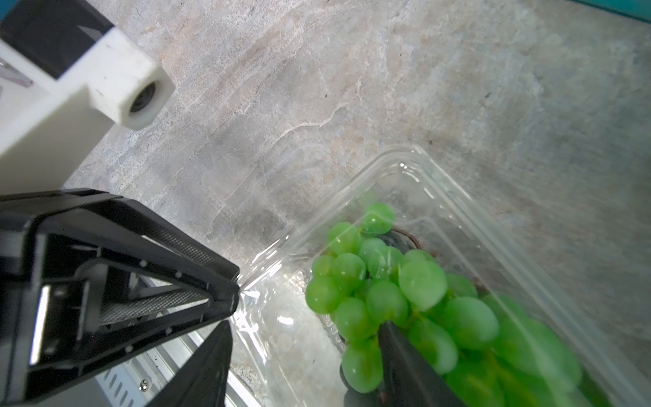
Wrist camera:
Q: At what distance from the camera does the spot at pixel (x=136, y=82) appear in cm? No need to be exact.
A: Roughly 8 centimeters.
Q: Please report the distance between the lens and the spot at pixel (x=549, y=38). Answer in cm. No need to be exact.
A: Roughly 15 centimeters.
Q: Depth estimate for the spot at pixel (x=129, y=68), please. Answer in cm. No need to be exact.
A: Roughly 8 centimeters.
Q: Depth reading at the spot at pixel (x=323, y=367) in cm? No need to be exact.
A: Roughly 17 centimeters.
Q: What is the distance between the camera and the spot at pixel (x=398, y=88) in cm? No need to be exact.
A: Roughly 17 centimeters.
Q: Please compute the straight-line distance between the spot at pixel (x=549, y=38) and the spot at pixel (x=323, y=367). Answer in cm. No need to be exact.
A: Roughly 26 centimeters.
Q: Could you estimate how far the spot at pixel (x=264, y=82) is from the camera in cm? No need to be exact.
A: Roughly 22 centimeters.
